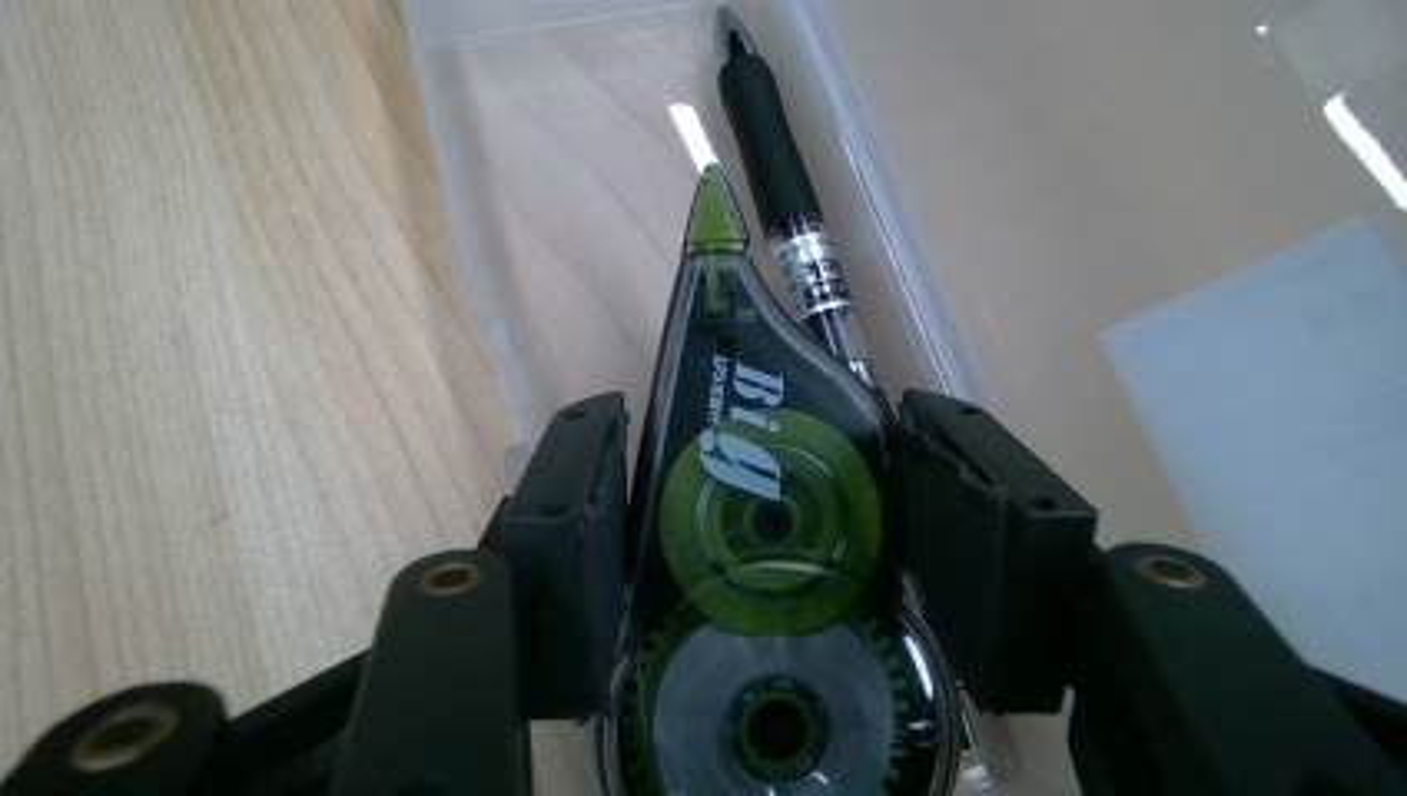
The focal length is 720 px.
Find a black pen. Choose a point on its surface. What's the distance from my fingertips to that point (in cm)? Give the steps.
Where the fingertips would meet: at (759, 439), depth ≈ 11.2 cm
Black pen: at (784, 194), depth ≈ 13.4 cm
Forward = object depth - fingertip depth = 13.4 - 11.2 = 2.2 cm
Right of the fingertips ≈ 0.6 cm
Down from the fingertips ≈ -4.4 cm
Straight-line distance = √(forward² + right² + down²) = √(2.2² + 0.6² + (-4.4)²) = 5.0 cm
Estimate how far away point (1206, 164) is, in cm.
16.6
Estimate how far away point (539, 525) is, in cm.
6.7
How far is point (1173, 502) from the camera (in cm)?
13.8
